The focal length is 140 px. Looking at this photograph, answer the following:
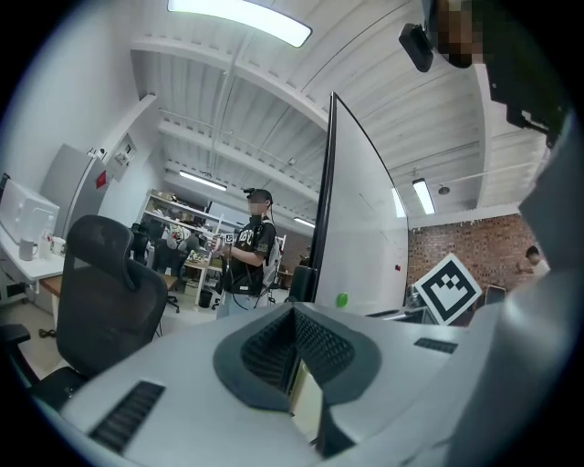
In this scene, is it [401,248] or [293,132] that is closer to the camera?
[401,248]

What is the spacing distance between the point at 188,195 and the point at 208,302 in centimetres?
375.4

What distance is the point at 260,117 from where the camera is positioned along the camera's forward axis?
5.568 feet

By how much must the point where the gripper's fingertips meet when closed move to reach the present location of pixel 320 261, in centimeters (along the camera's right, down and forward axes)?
(3.9, -0.5, 12.1)

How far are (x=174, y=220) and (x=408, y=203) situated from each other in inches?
246.14

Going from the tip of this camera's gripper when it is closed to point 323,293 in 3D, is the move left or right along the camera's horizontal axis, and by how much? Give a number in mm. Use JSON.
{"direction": "right", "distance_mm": 46}

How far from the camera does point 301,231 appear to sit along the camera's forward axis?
487.1 centimetres

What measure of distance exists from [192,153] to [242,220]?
2.570m

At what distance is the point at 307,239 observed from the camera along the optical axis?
16.755 feet

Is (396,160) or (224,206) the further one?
(224,206)

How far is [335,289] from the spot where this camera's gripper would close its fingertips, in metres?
0.171

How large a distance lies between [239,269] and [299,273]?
85.2 cm

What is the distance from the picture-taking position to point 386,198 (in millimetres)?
569

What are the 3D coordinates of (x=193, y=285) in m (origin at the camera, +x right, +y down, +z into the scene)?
(-2.162, 1.159, 2.517)

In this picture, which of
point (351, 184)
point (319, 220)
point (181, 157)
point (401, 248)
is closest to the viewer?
point (319, 220)

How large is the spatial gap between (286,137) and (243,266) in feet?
7.089

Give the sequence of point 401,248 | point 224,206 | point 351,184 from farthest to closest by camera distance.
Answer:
point 224,206
point 401,248
point 351,184

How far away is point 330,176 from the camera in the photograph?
0.271 meters

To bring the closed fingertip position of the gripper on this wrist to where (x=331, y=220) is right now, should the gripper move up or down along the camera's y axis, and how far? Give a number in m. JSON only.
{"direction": "up", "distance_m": 0.078}

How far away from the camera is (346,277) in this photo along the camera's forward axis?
0.281 meters

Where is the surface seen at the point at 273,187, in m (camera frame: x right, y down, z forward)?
(-0.560, -1.288, 3.754)

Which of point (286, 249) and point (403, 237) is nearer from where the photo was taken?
point (403, 237)

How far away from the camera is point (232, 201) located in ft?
13.948

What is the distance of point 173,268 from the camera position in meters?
1.648

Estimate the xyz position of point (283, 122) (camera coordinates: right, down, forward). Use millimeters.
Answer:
(-149, -1677, 1760)

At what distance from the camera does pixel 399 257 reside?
27.84 inches

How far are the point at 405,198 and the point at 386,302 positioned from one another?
3.507m
